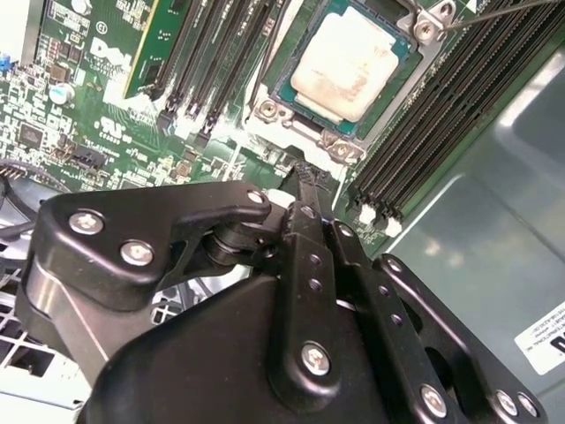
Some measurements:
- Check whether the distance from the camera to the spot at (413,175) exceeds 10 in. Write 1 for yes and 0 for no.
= 0
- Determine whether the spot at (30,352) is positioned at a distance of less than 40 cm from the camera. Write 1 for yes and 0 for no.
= 1
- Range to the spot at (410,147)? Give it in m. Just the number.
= 0.200
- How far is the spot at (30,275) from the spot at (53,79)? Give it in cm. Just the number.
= 14.7
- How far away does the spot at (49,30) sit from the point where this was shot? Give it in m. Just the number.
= 0.164
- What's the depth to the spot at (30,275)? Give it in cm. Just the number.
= 7.0
